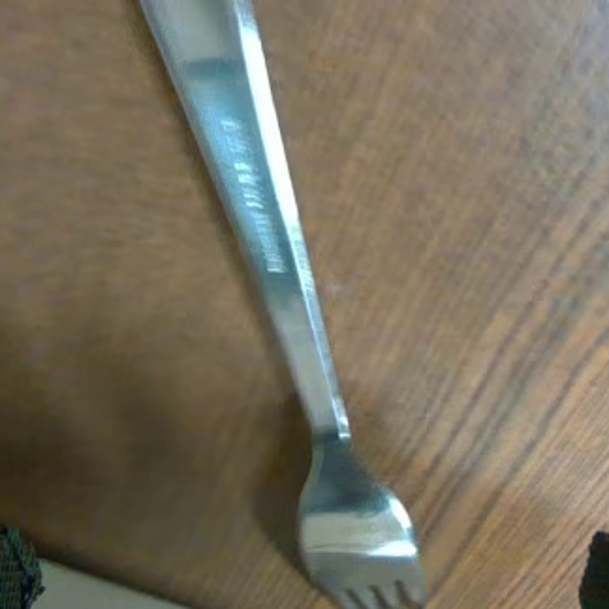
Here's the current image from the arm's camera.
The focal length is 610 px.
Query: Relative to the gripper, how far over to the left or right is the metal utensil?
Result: Something like 0.5 inches right.
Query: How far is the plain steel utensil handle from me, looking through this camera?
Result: It's 4.5 inches away.
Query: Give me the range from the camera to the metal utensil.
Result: Somewhere near 6.2 inches.
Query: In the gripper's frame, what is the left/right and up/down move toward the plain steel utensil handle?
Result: Move the gripper 0.7 inches left and 3.0 inches up.
